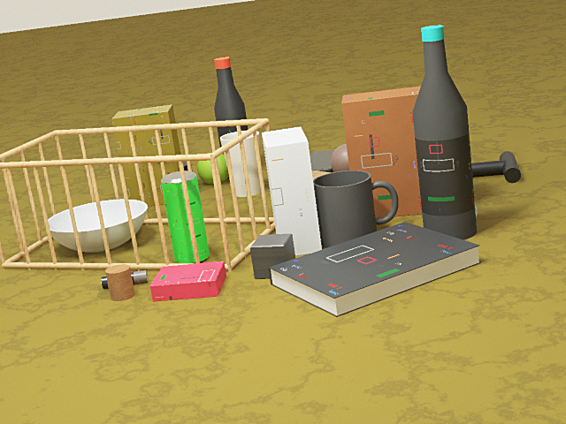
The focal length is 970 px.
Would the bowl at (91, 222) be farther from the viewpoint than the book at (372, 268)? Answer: yep
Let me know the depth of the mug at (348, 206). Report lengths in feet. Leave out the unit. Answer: 4.6
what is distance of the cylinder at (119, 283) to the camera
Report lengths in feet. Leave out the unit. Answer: 4.4
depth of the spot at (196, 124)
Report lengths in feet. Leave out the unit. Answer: 5.1
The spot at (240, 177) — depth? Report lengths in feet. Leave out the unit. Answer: 5.7
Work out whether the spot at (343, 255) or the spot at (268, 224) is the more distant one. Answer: spot at (268, 224)
